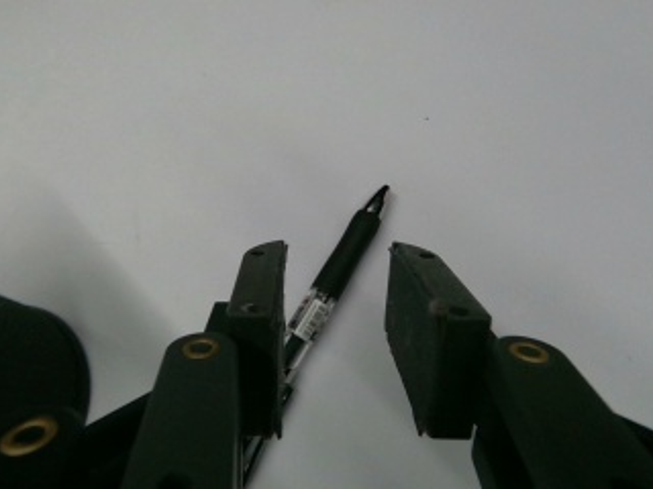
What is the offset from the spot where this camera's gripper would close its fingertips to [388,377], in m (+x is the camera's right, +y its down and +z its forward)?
(0.022, 0.040, 0.050)

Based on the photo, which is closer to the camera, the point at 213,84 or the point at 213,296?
the point at 213,296

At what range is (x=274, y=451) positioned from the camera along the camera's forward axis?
15.4cm

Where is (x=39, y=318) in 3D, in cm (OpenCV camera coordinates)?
(-11.7, 3.0, 17.1)

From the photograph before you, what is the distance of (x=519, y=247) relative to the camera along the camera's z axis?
181 millimetres

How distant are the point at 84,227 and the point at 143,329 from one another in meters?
0.061

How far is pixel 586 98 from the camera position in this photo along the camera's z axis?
20.8 centimetres

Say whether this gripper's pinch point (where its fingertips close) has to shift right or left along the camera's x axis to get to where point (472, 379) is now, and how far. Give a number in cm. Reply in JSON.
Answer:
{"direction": "right", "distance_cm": 2.4}

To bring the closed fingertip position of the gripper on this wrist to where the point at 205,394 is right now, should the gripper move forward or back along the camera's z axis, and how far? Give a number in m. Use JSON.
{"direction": "back", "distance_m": 0.053}

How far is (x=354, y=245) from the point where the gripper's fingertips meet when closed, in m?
0.063

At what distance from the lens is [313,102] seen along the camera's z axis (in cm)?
21.8

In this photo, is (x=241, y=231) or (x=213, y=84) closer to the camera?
(x=241, y=231)

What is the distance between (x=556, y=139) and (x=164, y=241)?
0.581ft

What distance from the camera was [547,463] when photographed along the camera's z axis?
0.052 meters

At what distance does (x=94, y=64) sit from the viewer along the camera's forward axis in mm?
239

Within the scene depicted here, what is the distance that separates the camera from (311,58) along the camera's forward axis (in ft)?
0.754

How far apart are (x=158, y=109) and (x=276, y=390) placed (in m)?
0.191

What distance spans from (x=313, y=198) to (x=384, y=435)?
0.324 ft

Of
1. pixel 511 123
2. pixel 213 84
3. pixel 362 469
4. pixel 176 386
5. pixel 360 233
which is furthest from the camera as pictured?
pixel 213 84

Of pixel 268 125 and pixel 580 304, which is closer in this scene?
pixel 580 304

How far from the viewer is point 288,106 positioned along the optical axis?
0.217 meters

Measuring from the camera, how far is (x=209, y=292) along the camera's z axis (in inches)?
7.08

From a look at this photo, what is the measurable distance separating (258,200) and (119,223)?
65 millimetres

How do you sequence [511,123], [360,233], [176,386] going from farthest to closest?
[511,123]
[360,233]
[176,386]

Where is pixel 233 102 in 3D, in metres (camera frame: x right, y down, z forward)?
(-0.047, -0.072, 0.221)

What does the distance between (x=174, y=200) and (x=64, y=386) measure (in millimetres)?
89

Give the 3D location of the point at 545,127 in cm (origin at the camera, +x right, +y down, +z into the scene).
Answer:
(9.6, -5.2, 20.3)
